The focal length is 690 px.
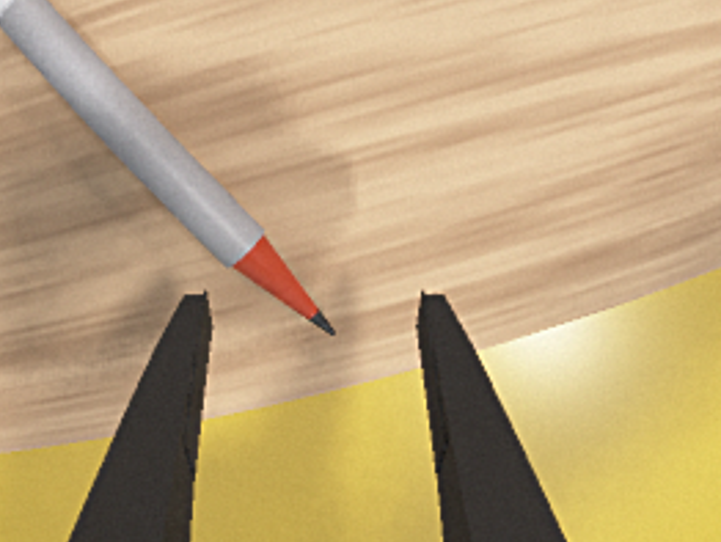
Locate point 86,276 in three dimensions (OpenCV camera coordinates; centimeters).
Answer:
(-7.4, 0.3, 17.8)

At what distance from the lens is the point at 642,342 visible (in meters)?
0.194

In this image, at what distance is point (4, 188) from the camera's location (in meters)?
0.169

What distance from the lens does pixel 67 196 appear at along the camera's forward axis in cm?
17.1

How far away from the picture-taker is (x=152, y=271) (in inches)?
7.02

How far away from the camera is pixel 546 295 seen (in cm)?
18.6

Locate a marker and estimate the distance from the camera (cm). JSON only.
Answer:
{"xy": [136, 136], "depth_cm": 15.4}

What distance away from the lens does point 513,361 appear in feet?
0.632

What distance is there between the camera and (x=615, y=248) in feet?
0.601

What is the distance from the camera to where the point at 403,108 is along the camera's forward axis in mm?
168
